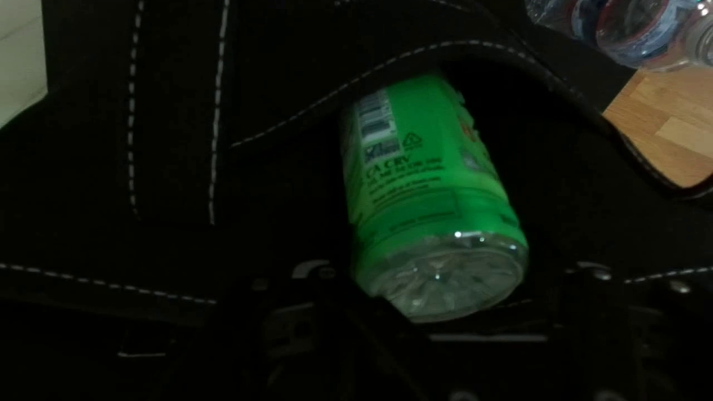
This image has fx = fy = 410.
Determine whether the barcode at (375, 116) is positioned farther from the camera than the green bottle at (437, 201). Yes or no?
yes

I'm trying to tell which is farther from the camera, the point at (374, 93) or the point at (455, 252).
point at (374, 93)

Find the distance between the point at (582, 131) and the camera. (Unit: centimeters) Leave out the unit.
20.9

